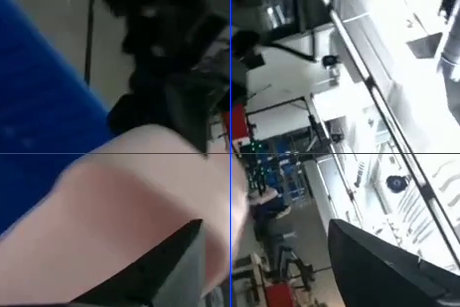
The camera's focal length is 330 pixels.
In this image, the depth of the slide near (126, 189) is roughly 0.172 m.
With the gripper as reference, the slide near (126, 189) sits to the left.
